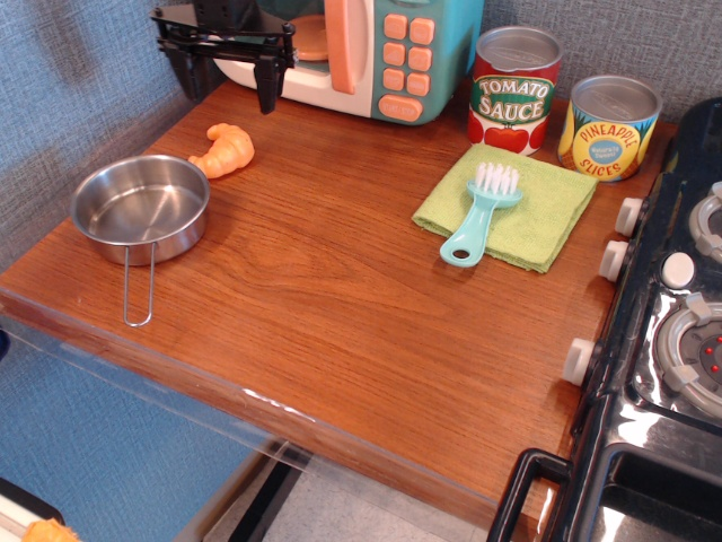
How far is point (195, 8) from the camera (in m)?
0.454
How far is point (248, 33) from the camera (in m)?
0.462
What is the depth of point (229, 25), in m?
0.458
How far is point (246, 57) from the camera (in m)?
0.483
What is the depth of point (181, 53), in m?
0.481
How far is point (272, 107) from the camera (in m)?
0.504
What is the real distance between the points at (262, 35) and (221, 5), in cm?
3.2
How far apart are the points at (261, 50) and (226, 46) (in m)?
0.025
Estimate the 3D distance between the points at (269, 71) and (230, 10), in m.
0.047
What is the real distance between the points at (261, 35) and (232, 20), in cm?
2.0
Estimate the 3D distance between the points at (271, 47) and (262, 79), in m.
0.023
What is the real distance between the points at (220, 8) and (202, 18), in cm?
1.7
